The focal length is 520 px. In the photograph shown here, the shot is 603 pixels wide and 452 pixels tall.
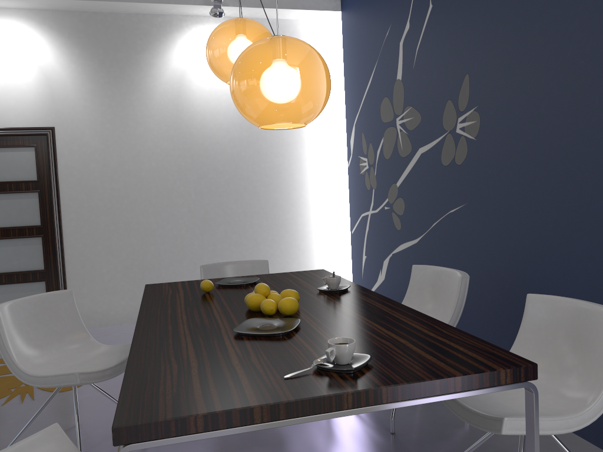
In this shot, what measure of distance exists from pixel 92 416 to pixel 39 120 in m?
3.26

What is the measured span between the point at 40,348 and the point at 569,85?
9.81ft

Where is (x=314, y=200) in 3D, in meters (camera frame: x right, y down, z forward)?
(0.14, -0.29, 5.91)

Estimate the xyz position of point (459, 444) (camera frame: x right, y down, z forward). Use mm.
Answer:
(788, 1090, 2603)

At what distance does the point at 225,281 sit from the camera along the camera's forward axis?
304cm

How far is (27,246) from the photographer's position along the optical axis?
206 inches

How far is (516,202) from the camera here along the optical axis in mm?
2987

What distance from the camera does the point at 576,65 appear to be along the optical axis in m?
2.50

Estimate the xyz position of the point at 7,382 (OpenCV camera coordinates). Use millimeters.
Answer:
(-2163, 1150, 3840)

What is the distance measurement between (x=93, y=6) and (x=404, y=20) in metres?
3.04

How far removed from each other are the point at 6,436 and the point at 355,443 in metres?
1.96

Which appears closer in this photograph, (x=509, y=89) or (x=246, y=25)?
(x=246, y=25)

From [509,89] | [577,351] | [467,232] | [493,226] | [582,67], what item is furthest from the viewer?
[467,232]

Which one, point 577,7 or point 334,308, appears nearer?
point 334,308

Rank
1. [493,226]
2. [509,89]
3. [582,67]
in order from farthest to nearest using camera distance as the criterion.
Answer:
1. [493,226]
2. [509,89]
3. [582,67]

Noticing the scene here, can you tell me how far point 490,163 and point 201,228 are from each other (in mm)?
3319

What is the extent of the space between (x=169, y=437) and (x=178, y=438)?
2 cm

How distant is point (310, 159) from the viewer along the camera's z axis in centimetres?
588

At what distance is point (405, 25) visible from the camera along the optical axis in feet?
13.7

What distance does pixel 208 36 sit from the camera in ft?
18.1

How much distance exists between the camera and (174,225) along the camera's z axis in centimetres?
554

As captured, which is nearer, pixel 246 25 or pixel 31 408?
pixel 246 25

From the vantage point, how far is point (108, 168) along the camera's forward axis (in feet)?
17.5
